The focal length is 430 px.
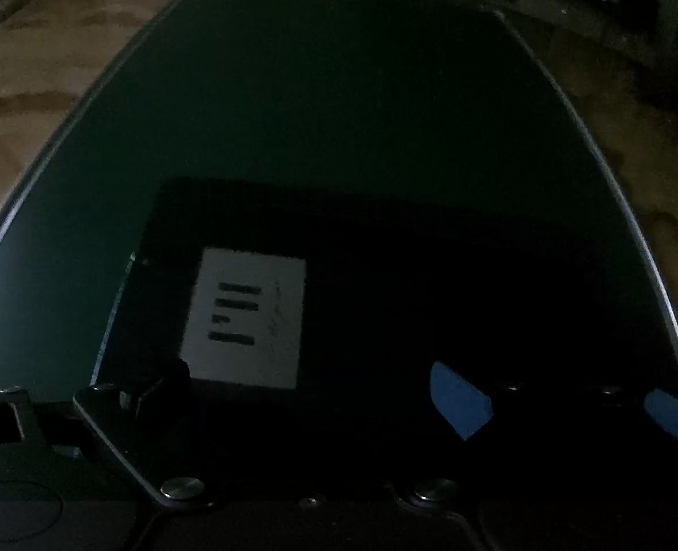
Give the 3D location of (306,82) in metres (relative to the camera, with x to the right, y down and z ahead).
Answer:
(-0.031, -0.193, 0.398)

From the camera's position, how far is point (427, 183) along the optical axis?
0.334 metres

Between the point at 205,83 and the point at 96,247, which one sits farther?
the point at 205,83

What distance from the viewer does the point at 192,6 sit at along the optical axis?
0.498 metres

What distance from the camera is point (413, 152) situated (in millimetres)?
355

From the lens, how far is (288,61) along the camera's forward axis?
1.374ft

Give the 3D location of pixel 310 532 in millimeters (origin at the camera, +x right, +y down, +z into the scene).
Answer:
(-3, 37, 53)

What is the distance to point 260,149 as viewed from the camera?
32.9 centimetres

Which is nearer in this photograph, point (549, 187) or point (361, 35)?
point (549, 187)

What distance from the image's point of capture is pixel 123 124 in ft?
1.078

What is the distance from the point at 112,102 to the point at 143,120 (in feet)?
0.174

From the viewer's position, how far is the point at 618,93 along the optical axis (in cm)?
60.0

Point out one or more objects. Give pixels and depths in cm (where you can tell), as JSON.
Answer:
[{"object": "dark green mat", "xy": [299, 109], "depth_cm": 36.7}, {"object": "white label", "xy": [245, 319]}, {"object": "tan table", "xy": [30, 63], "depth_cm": 40.3}, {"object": "black box", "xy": [357, 264]}]

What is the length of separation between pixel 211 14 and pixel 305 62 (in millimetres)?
191

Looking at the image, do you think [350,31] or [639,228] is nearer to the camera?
[639,228]

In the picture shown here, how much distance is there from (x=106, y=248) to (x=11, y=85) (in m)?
0.345

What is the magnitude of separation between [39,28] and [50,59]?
0.159 m

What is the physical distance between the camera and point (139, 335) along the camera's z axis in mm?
166
